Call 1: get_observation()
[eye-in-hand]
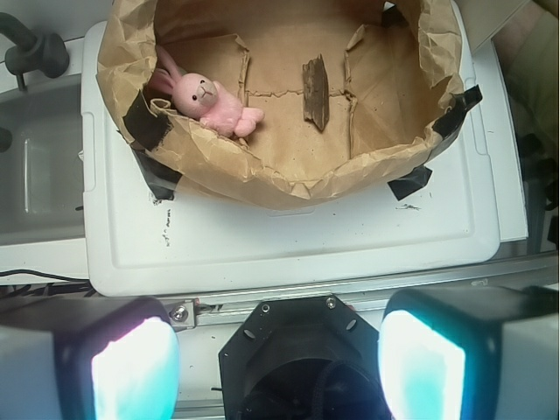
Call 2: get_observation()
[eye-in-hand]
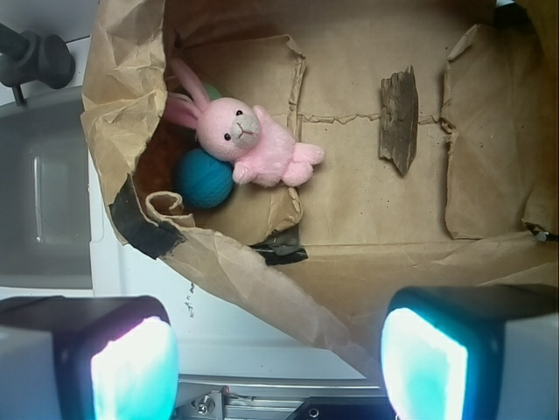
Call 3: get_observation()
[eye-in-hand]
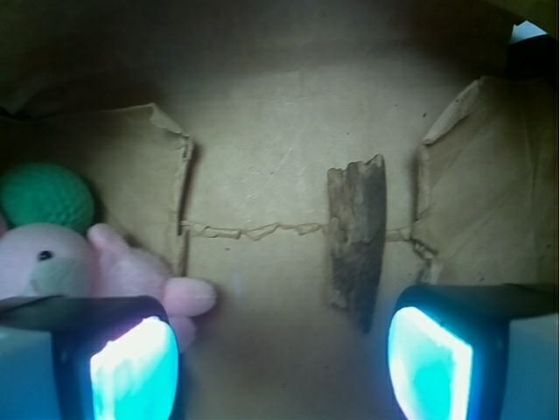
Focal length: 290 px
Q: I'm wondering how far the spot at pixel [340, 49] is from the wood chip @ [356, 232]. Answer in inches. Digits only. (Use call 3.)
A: 3.2
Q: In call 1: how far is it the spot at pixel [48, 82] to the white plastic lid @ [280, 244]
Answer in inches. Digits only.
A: 13.0
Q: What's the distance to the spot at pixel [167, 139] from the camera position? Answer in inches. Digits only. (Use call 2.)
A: 7.1
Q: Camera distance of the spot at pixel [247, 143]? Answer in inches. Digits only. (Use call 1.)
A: 11.3
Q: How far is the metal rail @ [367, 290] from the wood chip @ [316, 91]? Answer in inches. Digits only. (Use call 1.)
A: 7.8
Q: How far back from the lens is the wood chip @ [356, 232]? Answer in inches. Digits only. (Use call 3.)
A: 4.6
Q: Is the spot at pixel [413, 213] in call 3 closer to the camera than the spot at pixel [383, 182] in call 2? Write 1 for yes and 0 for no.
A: 1
